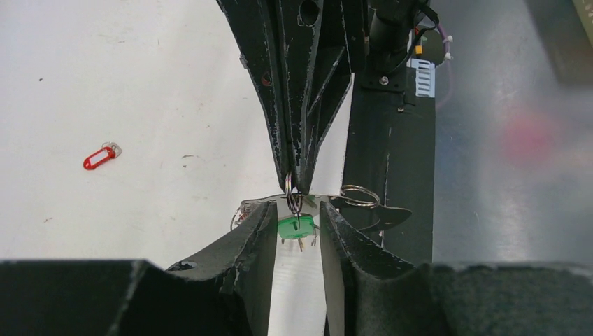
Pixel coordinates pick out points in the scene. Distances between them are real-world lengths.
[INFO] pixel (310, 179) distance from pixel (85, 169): 0.44 meters
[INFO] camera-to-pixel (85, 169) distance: 0.45 meters
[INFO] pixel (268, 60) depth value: 0.13 meters
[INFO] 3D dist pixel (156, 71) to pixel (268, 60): 0.46 meters
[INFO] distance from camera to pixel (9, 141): 0.47 meters
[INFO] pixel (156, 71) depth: 0.51 meters
